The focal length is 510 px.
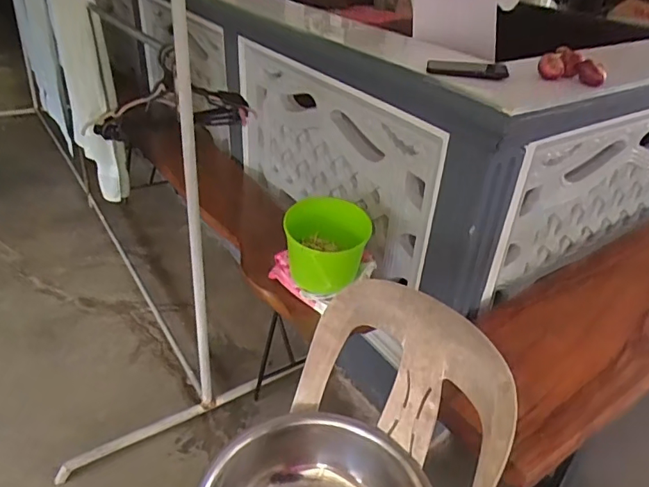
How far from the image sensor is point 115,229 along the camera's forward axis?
2.144 m

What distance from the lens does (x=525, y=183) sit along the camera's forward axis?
1131 millimetres

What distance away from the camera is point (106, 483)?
1.233 metres

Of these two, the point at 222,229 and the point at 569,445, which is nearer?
the point at 569,445

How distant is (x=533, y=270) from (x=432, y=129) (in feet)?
1.822

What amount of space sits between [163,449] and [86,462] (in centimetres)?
19.3

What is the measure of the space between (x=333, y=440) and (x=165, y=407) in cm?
78.3

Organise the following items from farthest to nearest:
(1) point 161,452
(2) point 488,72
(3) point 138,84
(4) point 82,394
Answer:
(3) point 138,84 > (4) point 82,394 > (1) point 161,452 > (2) point 488,72

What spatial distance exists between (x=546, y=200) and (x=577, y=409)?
481mm

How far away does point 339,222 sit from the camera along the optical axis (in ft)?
4.148

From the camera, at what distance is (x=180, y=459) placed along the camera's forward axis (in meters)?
1.323

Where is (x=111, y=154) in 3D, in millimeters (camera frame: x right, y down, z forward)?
(-751, -313, 1807)

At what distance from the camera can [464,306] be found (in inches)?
54.01

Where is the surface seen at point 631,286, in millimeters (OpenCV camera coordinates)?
(740, 104, 1234)

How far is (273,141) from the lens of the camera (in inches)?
68.20

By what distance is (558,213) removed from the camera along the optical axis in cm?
126.6

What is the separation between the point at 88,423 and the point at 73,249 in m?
0.918

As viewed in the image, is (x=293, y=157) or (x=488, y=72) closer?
(x=488, y=72)

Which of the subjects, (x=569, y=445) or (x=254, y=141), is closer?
(x=569, y=445)

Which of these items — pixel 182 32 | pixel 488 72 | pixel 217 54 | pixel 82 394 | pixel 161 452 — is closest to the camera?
pixel 488 72

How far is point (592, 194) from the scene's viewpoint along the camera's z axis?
1322 mm

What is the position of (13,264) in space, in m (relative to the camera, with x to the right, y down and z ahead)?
(-1.232, 0.083, 2.030)

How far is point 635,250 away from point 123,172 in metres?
1.677
